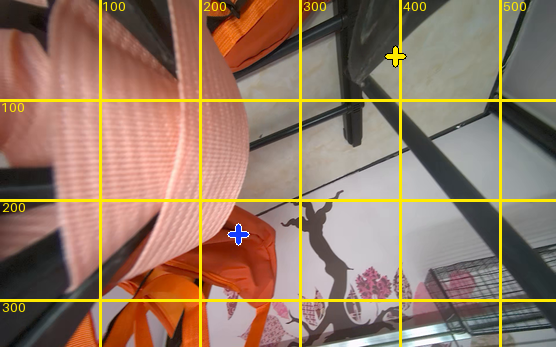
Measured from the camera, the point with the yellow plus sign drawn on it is 383 mm away.
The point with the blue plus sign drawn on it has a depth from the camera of 305 mm.
